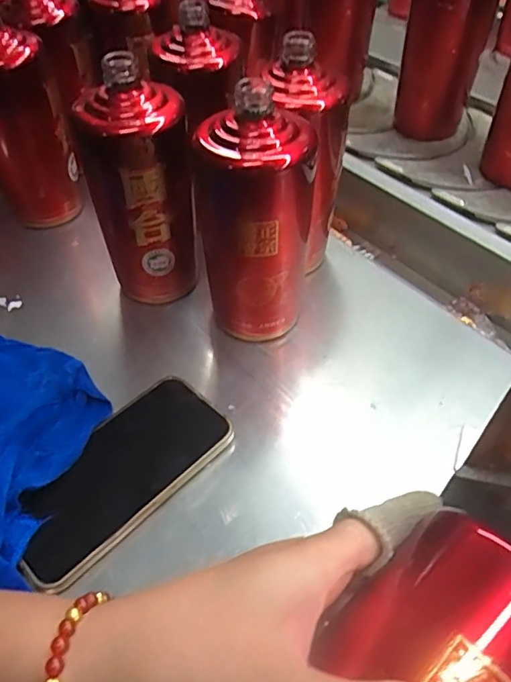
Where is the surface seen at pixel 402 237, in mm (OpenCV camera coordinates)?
(153, -107, 549)

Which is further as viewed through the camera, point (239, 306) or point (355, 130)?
point (355, 130)

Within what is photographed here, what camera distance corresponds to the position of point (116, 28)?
524 mm

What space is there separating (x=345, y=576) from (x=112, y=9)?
54.4 centimetres

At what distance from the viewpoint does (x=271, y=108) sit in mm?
332

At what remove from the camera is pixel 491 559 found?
0.671ft

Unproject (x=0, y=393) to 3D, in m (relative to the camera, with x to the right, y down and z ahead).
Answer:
(-0.192, 0.040, 0.397)

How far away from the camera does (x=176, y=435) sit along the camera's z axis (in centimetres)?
37.6

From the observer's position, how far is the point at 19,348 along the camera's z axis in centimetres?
42.8

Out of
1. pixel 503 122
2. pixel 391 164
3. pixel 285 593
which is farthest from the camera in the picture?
pixel 391 164

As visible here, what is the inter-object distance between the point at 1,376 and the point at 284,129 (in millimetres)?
276

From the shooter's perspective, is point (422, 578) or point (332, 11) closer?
point (422, 578)

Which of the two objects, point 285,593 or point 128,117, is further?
point 128,117

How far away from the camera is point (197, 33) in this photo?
0.428 metres

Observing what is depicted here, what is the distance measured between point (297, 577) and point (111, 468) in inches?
7.93

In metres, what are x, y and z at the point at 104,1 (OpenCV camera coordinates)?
(-0.146, -0.329, 0.513)

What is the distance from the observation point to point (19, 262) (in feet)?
2.008

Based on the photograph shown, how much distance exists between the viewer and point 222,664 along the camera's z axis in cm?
16.8

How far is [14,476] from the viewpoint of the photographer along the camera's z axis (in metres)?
0.354

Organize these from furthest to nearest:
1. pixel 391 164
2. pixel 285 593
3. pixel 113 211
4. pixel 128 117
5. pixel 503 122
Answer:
pixel 391 164, pixel 503 122, pixel 113 211, pixel 128 117, pixel 285 593

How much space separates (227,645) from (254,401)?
0.244 m

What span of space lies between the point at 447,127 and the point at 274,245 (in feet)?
1.109

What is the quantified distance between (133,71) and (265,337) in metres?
0.222
